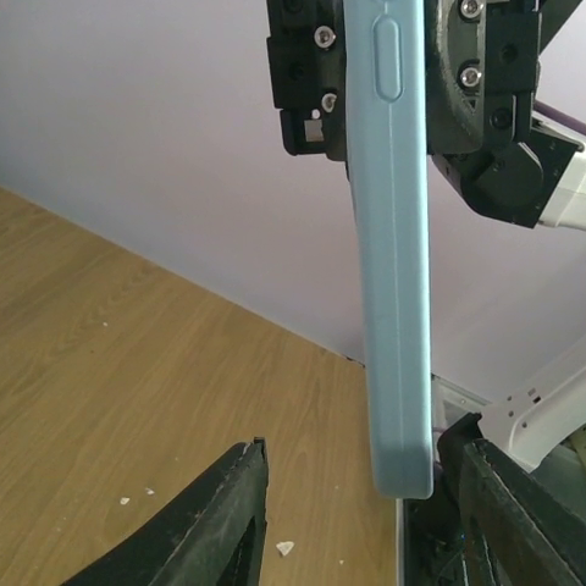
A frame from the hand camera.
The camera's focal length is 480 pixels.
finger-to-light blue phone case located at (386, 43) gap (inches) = 3
